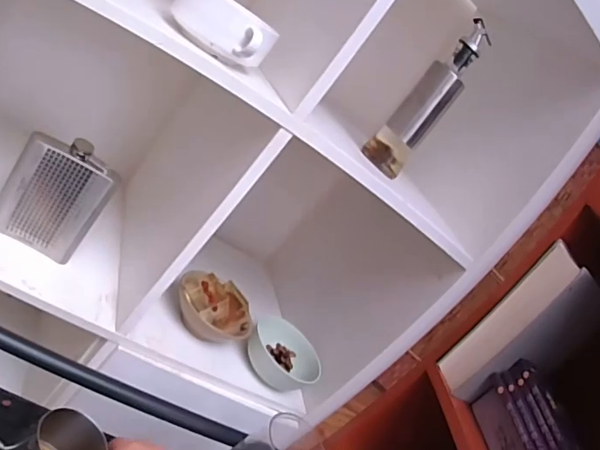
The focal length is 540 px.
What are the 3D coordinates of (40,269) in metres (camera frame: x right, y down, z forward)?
(-0.335, 0.058, 0.636)

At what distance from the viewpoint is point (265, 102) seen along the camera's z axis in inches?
21.15

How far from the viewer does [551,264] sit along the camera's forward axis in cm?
67.4

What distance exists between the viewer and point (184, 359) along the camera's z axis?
73.5 cm

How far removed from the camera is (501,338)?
696 millimetres

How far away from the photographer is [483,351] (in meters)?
0.705

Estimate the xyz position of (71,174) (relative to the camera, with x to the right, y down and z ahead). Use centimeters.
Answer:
(-27.7, -6.4, 60.9)

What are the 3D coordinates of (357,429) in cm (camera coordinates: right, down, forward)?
(11.0, 32.0, 82.4)

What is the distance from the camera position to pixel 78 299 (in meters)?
0.650

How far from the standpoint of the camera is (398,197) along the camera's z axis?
0.659m

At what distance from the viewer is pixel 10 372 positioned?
87.6 cm

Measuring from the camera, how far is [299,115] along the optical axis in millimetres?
555
